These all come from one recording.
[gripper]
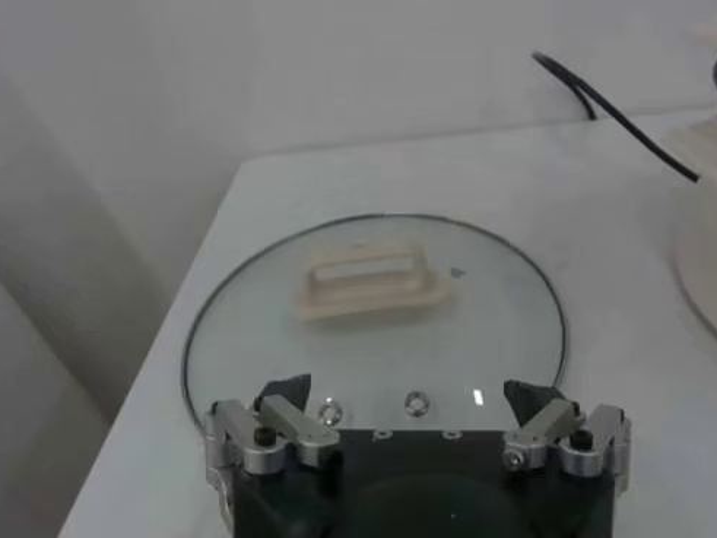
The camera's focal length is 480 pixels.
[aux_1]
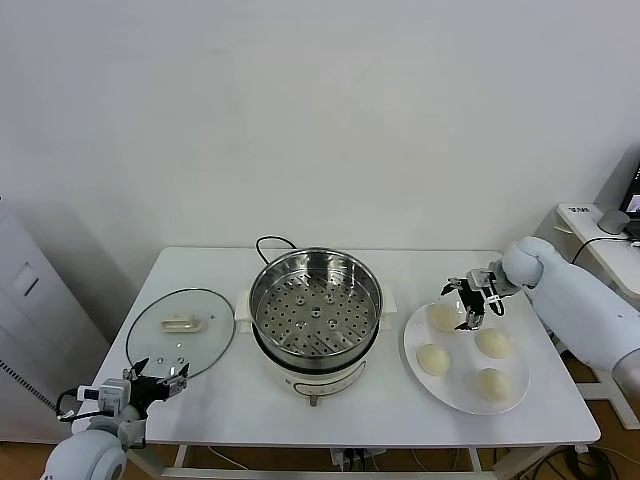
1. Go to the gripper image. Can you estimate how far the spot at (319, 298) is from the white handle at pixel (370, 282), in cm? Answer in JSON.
{"value_cm": 3.8}
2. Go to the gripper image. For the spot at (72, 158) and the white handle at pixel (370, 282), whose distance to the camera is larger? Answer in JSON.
{"value": "spot at (72, 158)"}
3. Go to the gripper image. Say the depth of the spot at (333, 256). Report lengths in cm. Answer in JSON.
{"value_cm": 32.6}
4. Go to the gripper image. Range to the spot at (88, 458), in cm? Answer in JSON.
{"value_cm": 70.0}
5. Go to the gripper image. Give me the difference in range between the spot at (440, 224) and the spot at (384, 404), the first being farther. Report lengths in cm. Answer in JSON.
{"value_cm": 14.5}
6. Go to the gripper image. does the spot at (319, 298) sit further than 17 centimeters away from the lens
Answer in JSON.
{"value": true}
